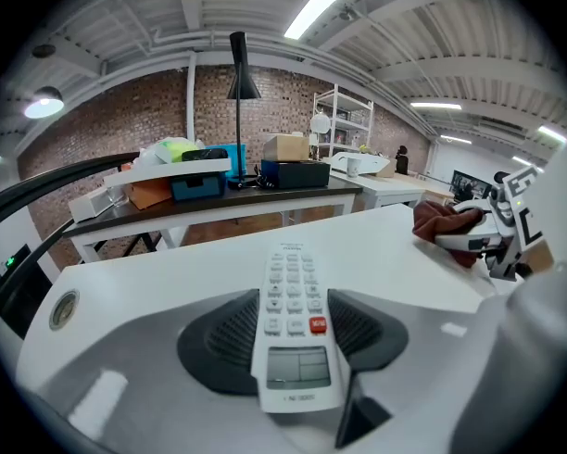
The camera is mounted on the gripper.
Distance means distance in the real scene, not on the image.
range point (229, 214) to point (358, 188)	48.9 centimetres
depth at point (315, 202)	48.2 centimetres
straight-line distance point (339, 278) to point (315, 202)	37.9 centimetres
closest between point (384, 186) and point (406, 289)	point (406, 289)
